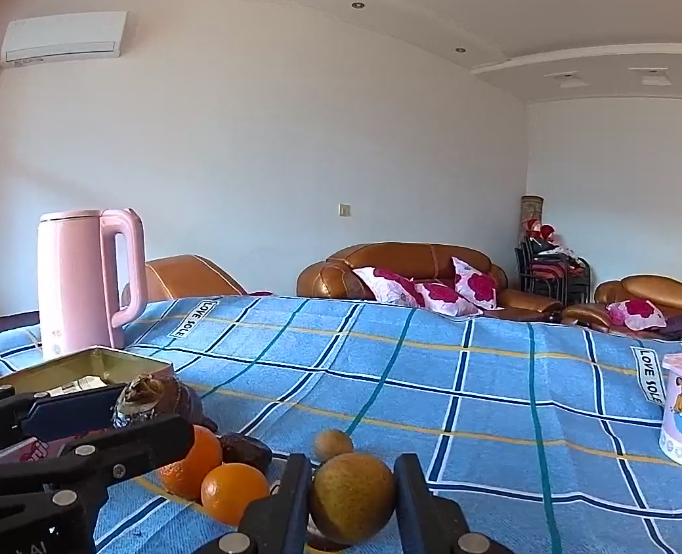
(1) Would the spot seen at <245, 453> be farther from the viewpoint than the spot at pixel <434, 79>? Reply YES or NO.
Solution: NO
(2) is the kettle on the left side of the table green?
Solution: No, the kettle is pink.
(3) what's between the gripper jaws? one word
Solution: Fruit
(4) distance from camera to the spot at pixel <465, 543>?
Solution: 0.07 m
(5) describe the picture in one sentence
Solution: A gripper works at a table with a blue plaid cloth, with fruit, a kettle and a tin on it, and brown sofas with floral pillows in the room behind.
(6) Give me the range from the camera to the round yellow-brown fruit seen at <352, 498>.
Solution: 0.09 m
